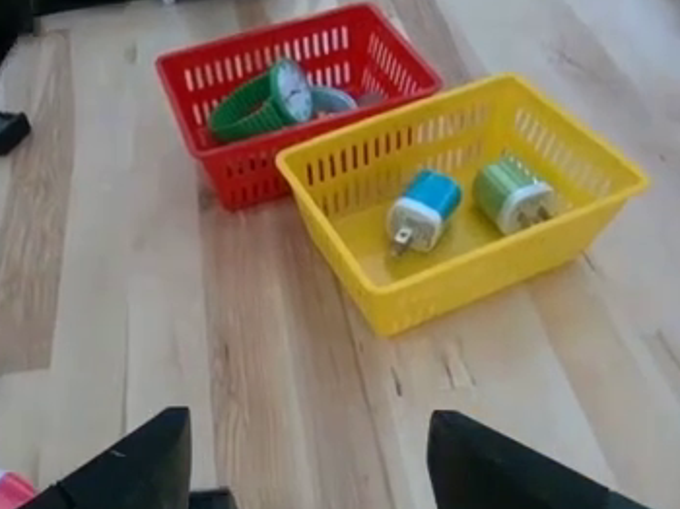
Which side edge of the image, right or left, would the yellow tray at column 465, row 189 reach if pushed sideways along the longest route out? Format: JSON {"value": "left"}
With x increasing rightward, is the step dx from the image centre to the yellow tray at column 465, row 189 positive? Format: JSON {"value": "yes"}
